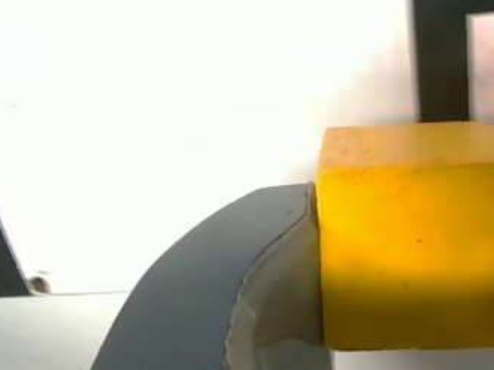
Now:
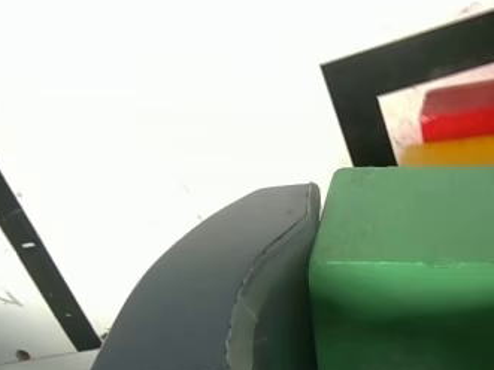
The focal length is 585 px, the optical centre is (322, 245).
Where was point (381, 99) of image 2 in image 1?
[472, 20]
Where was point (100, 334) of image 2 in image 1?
[28, 278]
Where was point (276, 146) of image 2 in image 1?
[324, 60]
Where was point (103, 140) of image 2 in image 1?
[85, 15]
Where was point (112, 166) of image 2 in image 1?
[91, 53]
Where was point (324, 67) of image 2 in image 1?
out of view
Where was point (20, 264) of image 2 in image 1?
out of view
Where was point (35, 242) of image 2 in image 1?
out of view
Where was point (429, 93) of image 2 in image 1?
out of view
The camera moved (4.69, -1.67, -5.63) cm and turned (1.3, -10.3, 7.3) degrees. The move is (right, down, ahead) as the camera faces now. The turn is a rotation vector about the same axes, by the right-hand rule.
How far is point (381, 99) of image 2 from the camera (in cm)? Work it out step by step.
In image 1: (472, 20)
Lens distortion: small
Without the rotation = (472, 20) rotated by (-1.3, 10.3, -7.3) degrees = (557, -3)
Disparity in x = 557 − 381 = 176 px
Pixels from centre = 557 − 322 = 235 px
Depth = (focal length × move right − pixels from centre × move ahead) ÷ disparity = (585 × 4.69 − 235 × (-5.63)) ÷ 176 = (2743.65 − (-1323.05)) ÷ 176 = 4066.7 ÷ 176 = 23.1 cm
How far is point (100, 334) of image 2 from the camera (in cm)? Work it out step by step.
In image 1: (28, 278)
Lens distortion: small
Without the rotation = (28, 278) rotated by (-1.3, 10.3, -7.3) degrees = (156, 317)
Disparity in x = 156 − 100 = 56 px
Pixels from centre = 156 − 322 = -166 px
Depth = (focal length × move right − pixels from centre × move ahead) ÷ disparity = (585 × 4.69 − (-166) × (-5.63)) ÷ 56 = (2743.65 − 934.58) ÷ 56 = 1809.07 ÷ 56 = 32.3 cm
